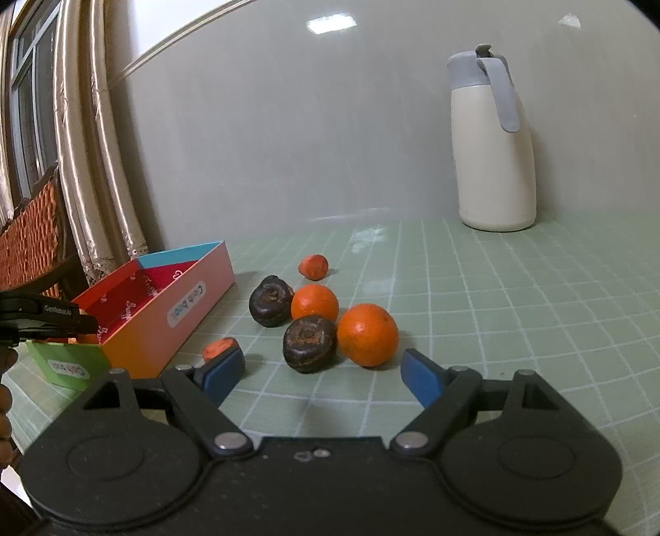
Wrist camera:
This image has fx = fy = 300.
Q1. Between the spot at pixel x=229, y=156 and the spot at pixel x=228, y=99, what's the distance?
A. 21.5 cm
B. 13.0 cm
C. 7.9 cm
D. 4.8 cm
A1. B

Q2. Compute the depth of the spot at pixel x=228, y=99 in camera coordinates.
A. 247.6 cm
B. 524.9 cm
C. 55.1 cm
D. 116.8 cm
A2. C

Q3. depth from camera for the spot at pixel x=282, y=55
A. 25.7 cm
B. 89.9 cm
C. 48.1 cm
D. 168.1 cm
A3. C

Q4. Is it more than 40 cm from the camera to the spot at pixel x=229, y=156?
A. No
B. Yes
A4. B

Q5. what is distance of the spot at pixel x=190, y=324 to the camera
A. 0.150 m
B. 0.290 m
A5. B

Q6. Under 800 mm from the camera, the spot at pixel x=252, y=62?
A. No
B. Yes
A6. B

